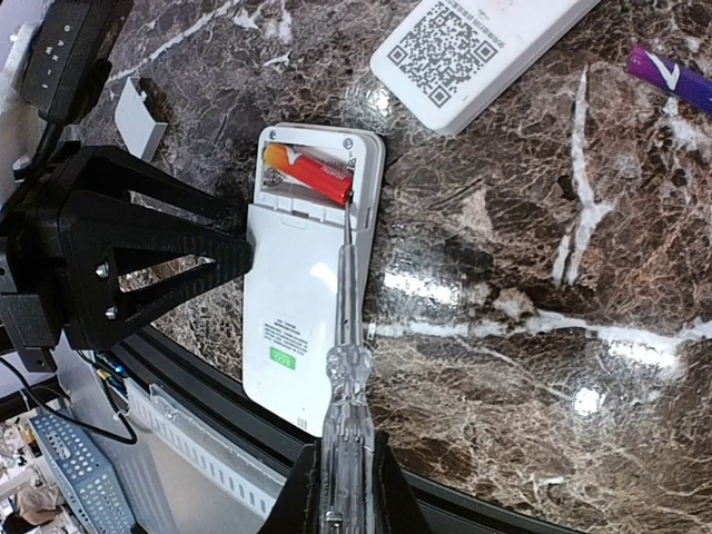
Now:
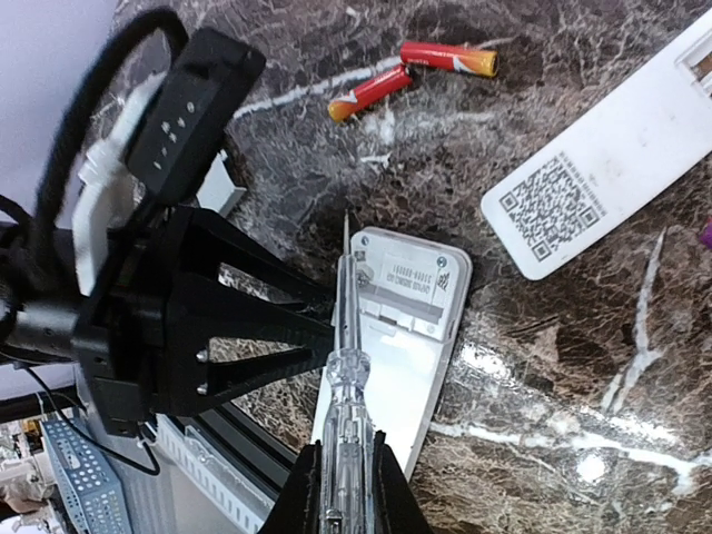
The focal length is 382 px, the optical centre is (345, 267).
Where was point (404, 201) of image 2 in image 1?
[307, 93]
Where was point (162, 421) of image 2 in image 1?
[130, 385]
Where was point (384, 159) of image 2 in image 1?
[285, 58]
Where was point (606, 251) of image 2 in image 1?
[524, 99]
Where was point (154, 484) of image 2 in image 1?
[138, 459]
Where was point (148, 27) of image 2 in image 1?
moved
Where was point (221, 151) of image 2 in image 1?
[141, 92]
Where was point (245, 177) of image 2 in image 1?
[165, 112]
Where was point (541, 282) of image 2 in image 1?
[457, 142]
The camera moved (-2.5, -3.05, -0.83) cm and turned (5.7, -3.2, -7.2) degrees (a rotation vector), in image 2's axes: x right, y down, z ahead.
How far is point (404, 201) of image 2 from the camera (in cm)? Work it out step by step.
In image 1: (307, 93)
Lens distortion: too large to triangulate
Depth: about 16.5 cm
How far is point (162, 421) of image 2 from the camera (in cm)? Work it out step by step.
In image 1: (130, 385)
Lens distortion: too large to triangulate
Depth: about 31.8 cm
